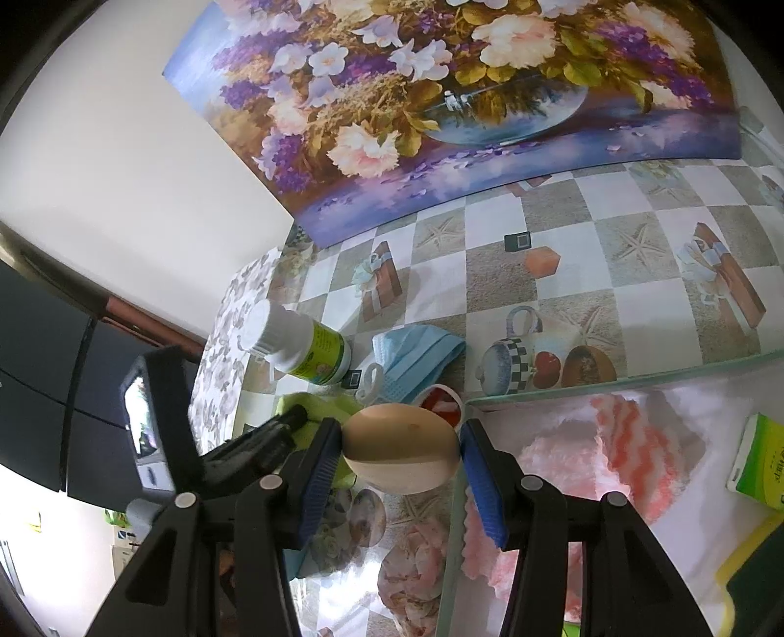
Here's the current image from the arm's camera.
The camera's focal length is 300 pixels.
Prompt: If the image is covered over from the bottom upward, is the flower painting at (x=368, y=113) hidden before the blue face mask at (x=412, y=355)?
Response: no

Prompt: With image rows numbered from the top starting at zero, is the row number of the blue face mask at (x=412, y=355) larger than that of the flower painting at (x=368, y=113)?
Response: yes

